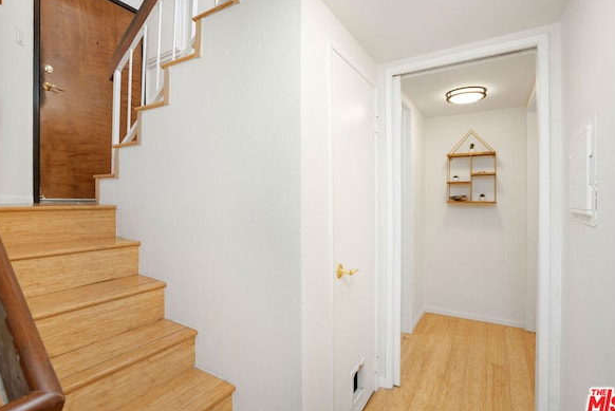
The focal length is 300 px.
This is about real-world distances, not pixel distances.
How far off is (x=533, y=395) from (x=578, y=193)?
1637 mm

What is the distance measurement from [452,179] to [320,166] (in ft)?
9.11

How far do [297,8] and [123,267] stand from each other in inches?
69.4

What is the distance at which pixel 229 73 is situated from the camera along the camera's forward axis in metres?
1.48

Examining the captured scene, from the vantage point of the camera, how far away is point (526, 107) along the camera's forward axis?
3.12m

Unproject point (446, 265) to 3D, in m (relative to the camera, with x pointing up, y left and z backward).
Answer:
(-0.72, -1.67, -3.67)

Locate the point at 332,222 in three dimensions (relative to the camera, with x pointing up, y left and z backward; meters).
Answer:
(-0.08, -0.12, -1.52)

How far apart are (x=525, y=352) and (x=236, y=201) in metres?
2.93

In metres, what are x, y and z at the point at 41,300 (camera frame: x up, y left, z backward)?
(-0.46, 1.28, -1.40)

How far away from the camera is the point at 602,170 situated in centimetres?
104

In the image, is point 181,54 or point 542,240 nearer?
point 542,240

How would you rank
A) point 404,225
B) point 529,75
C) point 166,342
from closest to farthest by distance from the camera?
point 166,342
point 529,75
point 404,225

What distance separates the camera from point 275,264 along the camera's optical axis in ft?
4.46

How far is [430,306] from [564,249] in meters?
2.42

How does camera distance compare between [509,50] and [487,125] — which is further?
[487,125]

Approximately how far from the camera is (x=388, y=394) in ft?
6.90

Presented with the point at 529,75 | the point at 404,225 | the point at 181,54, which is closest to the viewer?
the point at 181,54

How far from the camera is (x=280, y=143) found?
132 centimetres

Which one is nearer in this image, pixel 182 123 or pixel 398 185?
pixel 182 123

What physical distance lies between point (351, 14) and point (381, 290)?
1728 mm

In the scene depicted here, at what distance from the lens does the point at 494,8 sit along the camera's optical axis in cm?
148

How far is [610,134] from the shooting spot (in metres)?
0.98

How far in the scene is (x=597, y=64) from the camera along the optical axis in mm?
1083
